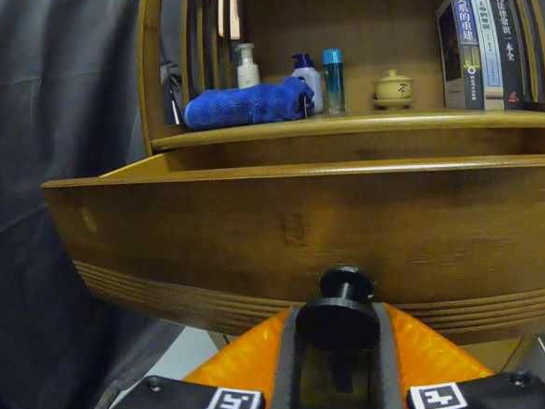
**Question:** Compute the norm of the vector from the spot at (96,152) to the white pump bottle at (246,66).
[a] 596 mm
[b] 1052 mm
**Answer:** [a] 596 mm

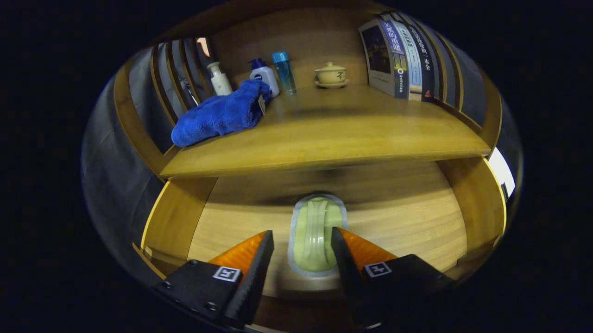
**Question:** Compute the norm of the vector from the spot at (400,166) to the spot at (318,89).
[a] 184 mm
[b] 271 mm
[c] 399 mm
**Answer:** [b] 271 mm

